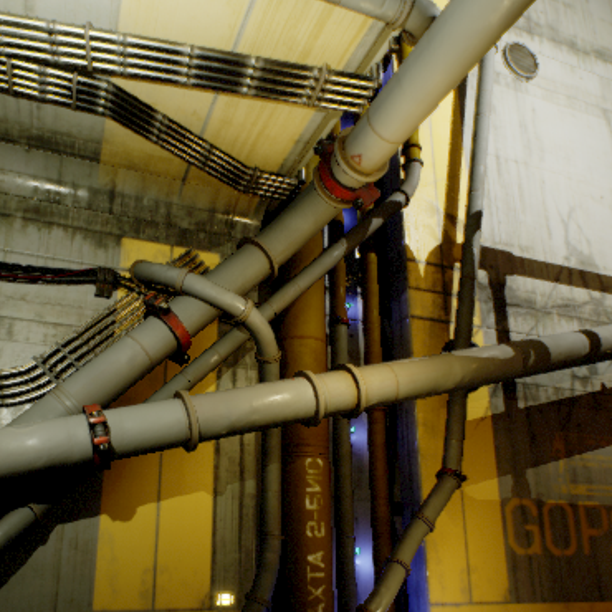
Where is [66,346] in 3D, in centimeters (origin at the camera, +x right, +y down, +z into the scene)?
(-281, 47, 588)

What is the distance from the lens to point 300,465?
20.9 feet

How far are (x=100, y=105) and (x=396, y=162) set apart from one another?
5.24 m

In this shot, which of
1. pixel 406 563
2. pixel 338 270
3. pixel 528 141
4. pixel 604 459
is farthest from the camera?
pixel 528 141

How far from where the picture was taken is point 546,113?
456 inches

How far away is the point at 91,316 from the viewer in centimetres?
616

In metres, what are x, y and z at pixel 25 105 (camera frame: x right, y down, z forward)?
(-2.99, -2.10, 5.63)

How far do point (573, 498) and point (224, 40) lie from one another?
7861 mm

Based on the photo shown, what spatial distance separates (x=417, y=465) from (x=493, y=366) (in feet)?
5.56

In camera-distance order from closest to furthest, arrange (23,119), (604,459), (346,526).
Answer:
(23,119) < (346,526) < (604,459)

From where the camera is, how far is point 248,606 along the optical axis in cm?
546

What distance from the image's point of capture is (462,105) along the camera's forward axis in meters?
10.6

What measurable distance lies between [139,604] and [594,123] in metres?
12.1

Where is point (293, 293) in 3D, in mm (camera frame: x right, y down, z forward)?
(-201, -121, 7074)

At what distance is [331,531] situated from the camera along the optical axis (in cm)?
641

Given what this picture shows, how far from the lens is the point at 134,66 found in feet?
16.9

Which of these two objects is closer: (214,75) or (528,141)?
(214,75)

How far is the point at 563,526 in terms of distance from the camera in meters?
8.12

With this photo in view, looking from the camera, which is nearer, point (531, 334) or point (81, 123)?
point (81, 123)

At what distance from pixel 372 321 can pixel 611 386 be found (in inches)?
179

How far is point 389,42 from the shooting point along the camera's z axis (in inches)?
216

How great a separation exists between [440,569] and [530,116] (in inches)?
333

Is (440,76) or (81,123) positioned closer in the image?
(440,76)
